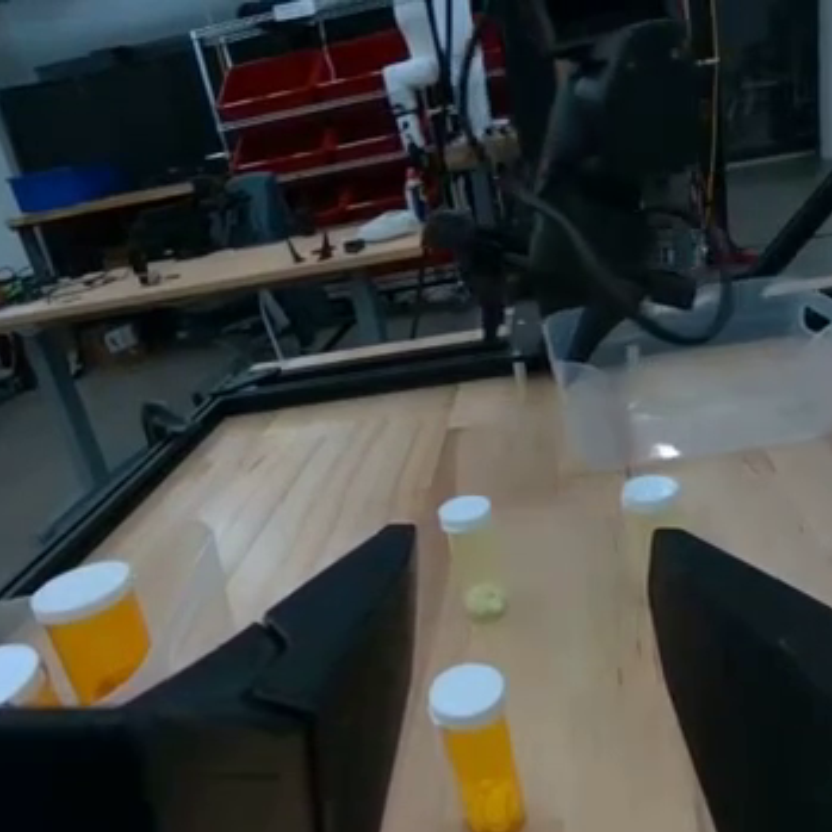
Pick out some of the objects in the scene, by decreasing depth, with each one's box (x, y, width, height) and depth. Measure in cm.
- red storage bin: [234, 126, 102, 50]; 356.0 cm
- red storage bin: [217, 50, 105, 72]; 350.6 cm
- red storage bin: [331, 105, 72, 57]; 350.6 cm
- red storage bin: [317, 29, 93, 74]; 346.1 cm

